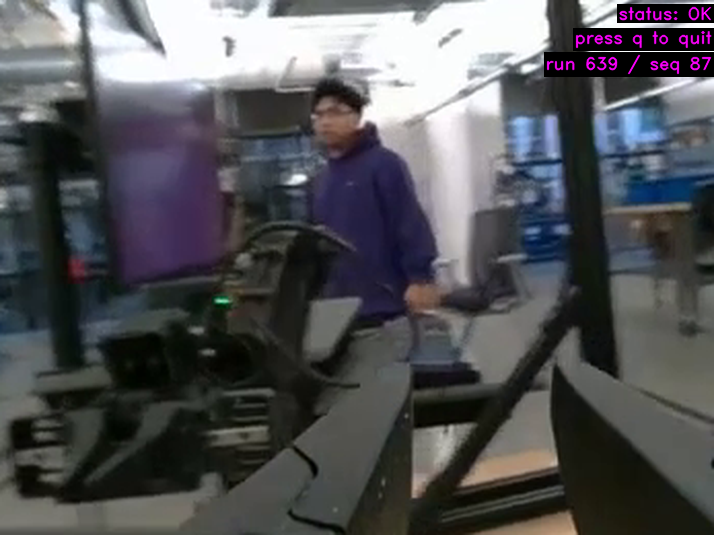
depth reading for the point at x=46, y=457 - 0.46 meters.
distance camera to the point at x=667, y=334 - 4.43 meters.
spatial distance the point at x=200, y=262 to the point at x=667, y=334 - 4.01 meters.
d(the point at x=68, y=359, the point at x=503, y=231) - 3.96 meters.
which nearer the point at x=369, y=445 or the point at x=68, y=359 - The point at x=369, y=445.
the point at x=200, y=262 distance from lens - 1.29 meters.
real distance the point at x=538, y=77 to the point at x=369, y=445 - 5.50 meters.
